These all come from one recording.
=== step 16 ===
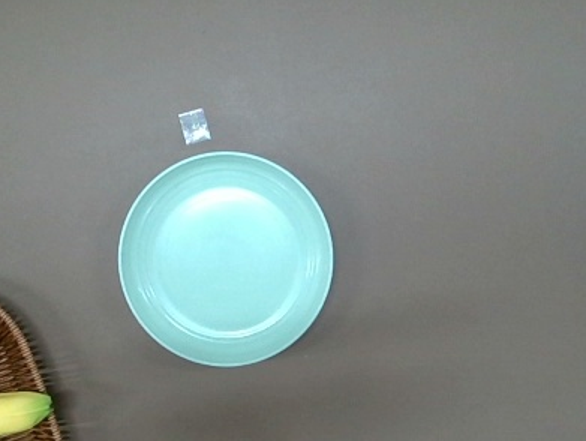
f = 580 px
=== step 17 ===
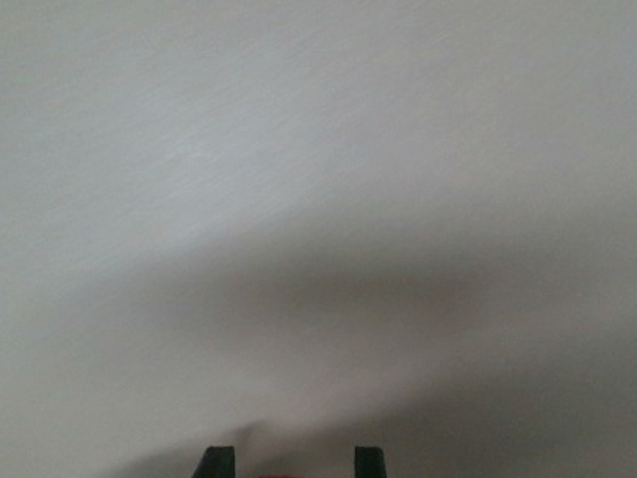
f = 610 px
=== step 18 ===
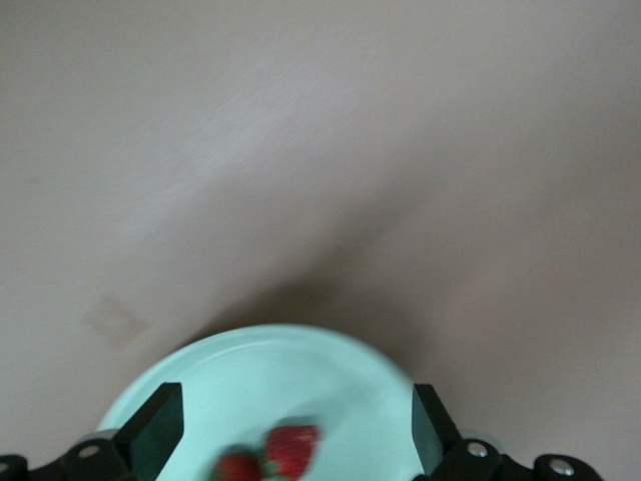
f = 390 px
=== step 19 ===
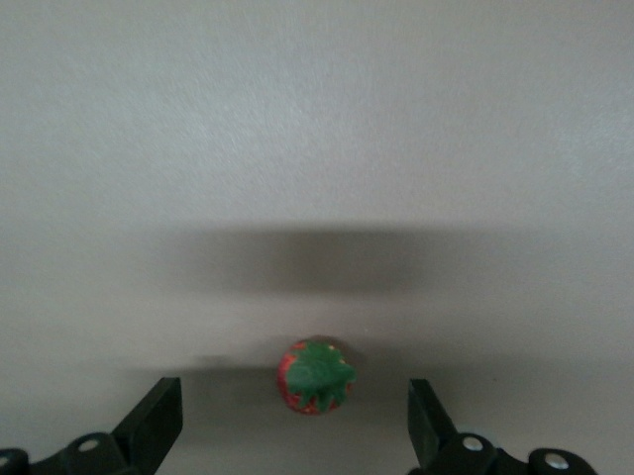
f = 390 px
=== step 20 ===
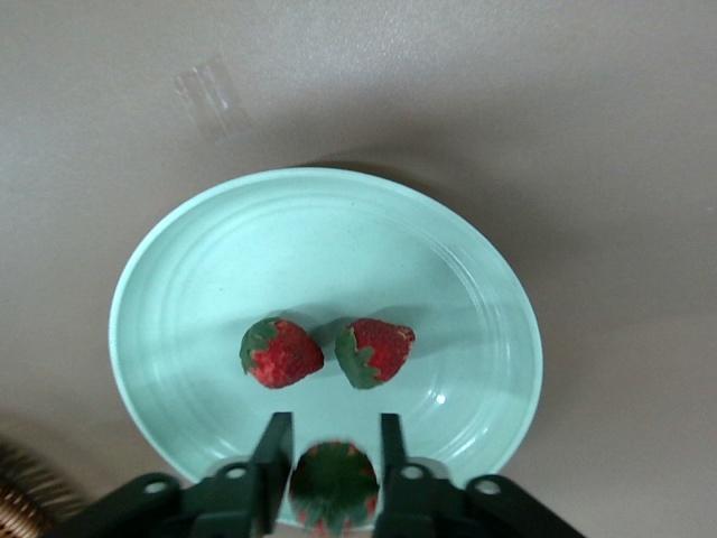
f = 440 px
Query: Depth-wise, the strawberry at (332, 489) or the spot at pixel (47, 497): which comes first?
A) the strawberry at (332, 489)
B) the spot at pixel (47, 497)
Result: A
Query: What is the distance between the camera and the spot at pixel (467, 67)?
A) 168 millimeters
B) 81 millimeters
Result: A
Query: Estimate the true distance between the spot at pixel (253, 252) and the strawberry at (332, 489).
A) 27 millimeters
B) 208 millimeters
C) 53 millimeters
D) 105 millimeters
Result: D
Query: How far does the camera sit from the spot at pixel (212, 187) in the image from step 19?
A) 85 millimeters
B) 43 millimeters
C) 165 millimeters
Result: C
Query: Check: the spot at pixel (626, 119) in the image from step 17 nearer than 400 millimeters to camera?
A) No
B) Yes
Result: B
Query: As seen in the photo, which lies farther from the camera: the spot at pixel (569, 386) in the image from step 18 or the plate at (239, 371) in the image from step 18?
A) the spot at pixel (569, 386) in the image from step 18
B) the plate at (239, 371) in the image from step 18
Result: A
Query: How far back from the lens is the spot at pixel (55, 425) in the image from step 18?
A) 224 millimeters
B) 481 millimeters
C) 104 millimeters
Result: A
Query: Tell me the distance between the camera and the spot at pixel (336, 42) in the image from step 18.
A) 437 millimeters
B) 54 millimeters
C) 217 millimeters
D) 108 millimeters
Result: C
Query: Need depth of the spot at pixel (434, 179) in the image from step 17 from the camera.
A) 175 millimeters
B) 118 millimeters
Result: A
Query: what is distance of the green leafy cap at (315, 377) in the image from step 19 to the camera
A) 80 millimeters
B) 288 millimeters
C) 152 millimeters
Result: C
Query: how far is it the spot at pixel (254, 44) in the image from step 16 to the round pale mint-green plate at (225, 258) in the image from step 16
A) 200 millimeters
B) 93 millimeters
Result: A
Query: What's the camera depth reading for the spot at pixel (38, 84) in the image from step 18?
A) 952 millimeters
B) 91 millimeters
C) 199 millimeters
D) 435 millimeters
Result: C
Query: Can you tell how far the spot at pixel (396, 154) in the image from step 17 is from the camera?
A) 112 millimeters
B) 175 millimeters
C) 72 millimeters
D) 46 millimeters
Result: B
